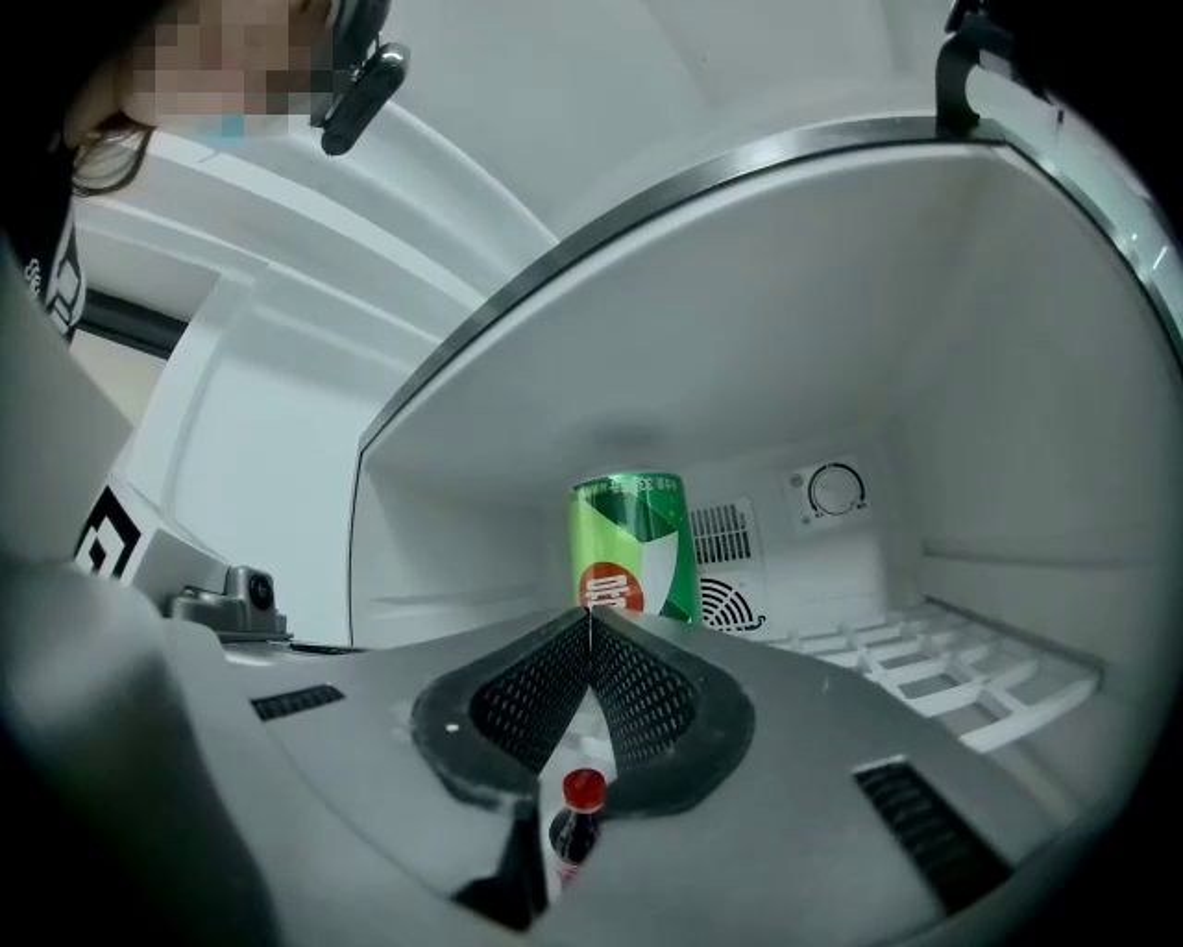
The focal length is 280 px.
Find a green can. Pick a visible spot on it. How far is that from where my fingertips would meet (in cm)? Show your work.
Where the fingertips would meet: pixel (574, 604), depth ≈ 10.7 cm
Green can: pixel (631, 524), depth ≈ 12.3 cm
Forward = object depth - fingertip depth = 12.3 - 10.7 = 1.6 cm
Right of the fingertips ≈ 2.5 cm
Down from the fingertips ≈ -3.0 cm
Distance = sqrt(forward^2 + right^2 + down^2) = sqrt(1.6^2 + 2.5^2 + (-3.0)^2) = 4.2 cm
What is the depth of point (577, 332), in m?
0.09
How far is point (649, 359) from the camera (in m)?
0.11
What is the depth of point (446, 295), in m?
0.81
